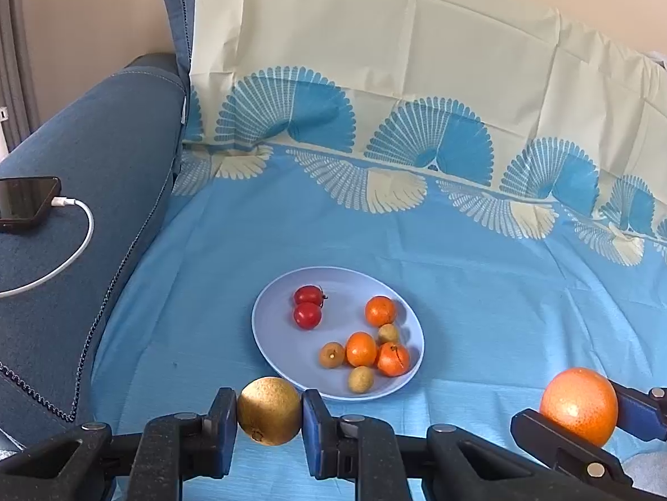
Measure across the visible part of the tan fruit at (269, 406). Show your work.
True size ≈ 2.2 cm
Opposite edges: (269, 377), (269, 444)
Size in the image = 444 - 377 = 67 px
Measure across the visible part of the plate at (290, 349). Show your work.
True size ≈ 19.9 cm
Opposite edges: (252, 312), (423, 355)
Size in the image = √((423 - 252)² + (355 - 312)²) = 176 px
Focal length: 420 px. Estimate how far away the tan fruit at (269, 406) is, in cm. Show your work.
Distance = focal length · true size / size in the image = 420 · 2.2 / 67 = 13.8 cm
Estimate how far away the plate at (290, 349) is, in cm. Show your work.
Distance = focal length · true size / size in the image = 420 · 19.9 / 176 = 47.5 cm
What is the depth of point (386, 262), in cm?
58.5
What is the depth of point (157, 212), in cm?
58.9
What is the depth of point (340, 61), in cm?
65.5
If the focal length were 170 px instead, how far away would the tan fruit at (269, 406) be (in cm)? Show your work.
Distance = focal length · true size / size in the image = 170 · 2.2 / 67 = 5.6 cm
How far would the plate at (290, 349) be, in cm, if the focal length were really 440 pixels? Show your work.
Distance = focal length · true size / size in the image = 440 · 19.9 / 176 = 49.8 cm
